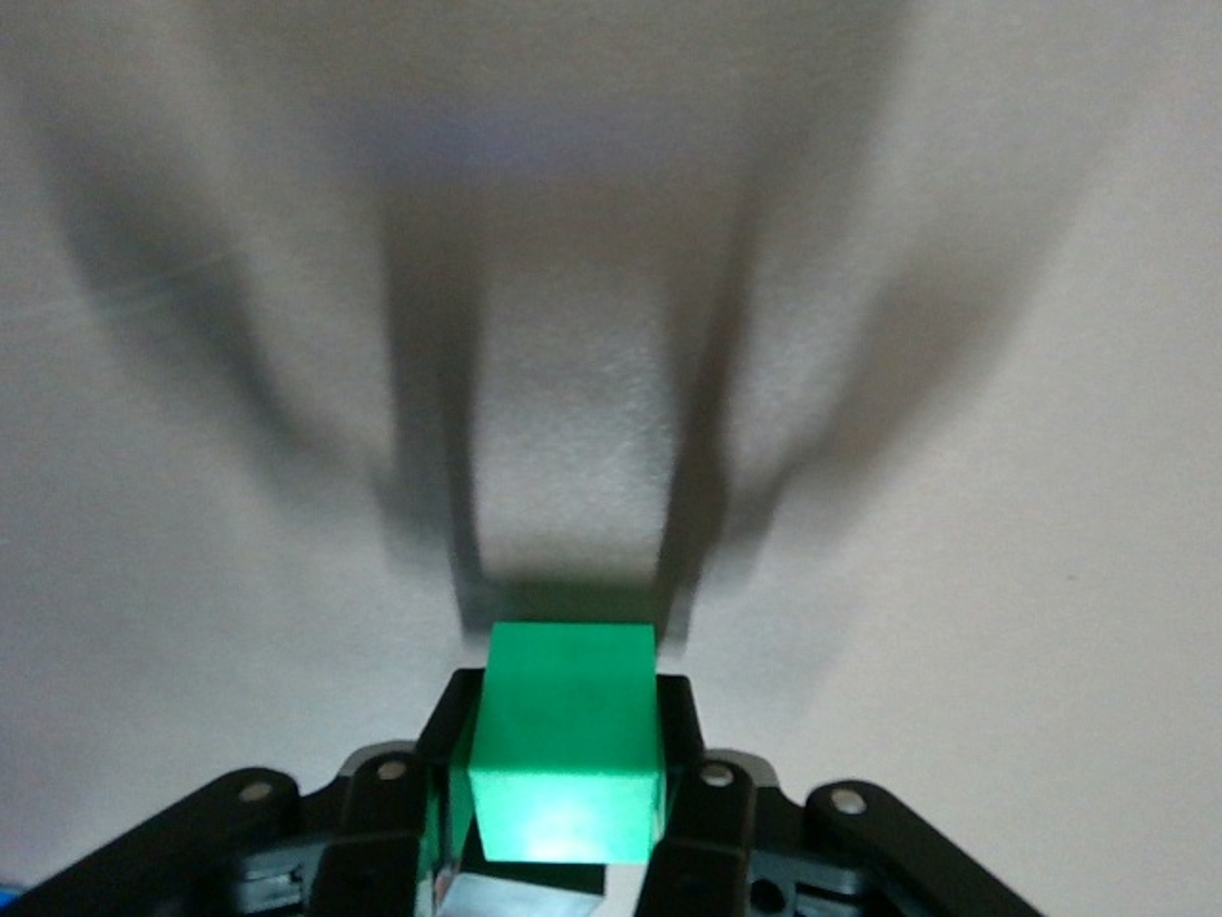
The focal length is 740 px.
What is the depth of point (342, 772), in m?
0.13
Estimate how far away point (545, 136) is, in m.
0.10
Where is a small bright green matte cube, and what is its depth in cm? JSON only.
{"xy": [566, 753], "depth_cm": 12.3}
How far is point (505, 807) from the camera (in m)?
0.13
